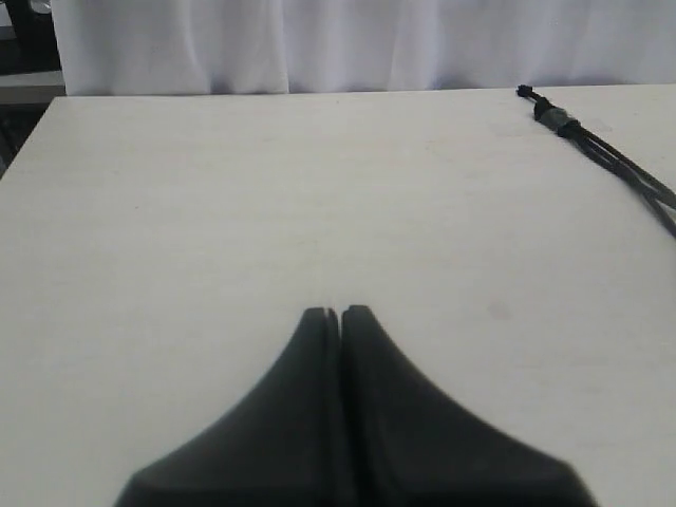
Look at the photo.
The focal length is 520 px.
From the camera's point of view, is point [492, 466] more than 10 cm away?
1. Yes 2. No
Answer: 2
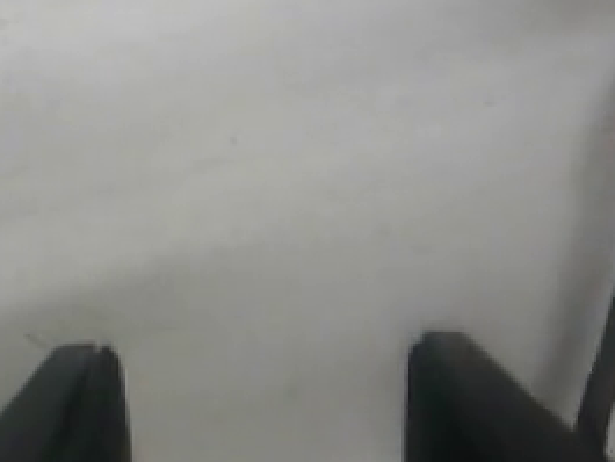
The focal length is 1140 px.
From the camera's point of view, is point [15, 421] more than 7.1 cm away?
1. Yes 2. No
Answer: 1
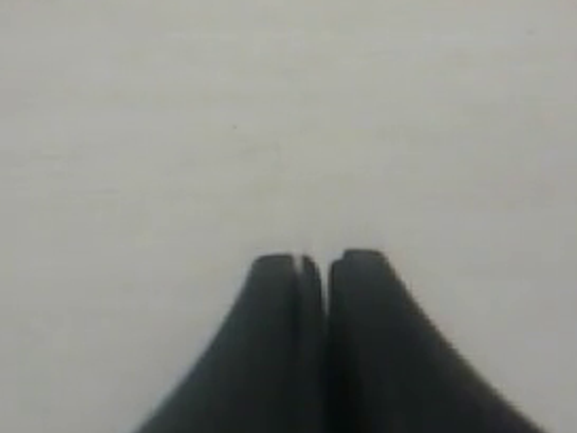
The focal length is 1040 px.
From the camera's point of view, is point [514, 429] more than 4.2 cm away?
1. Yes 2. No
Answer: 1
